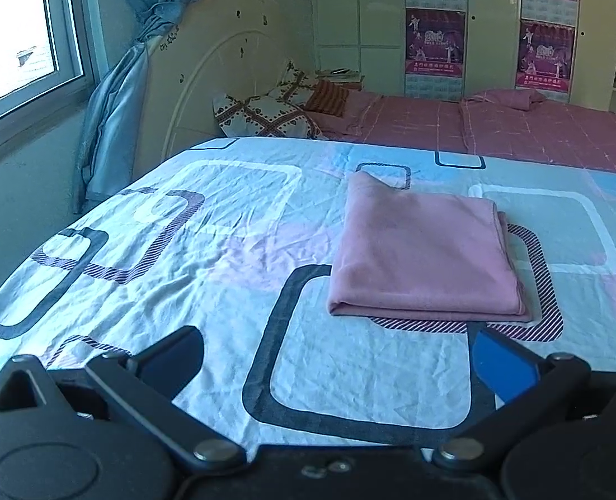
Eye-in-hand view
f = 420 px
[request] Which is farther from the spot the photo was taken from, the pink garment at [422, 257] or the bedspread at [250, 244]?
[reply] bedspread
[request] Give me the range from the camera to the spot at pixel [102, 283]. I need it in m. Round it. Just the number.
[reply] 0.54
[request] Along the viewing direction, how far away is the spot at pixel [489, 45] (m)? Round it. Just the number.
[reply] 2.26
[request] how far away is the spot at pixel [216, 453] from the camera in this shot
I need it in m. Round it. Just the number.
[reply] 0.06
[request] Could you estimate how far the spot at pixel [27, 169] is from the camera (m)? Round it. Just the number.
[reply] 0.80
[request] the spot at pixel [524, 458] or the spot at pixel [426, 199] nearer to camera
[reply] spot at pixel [524, 458]
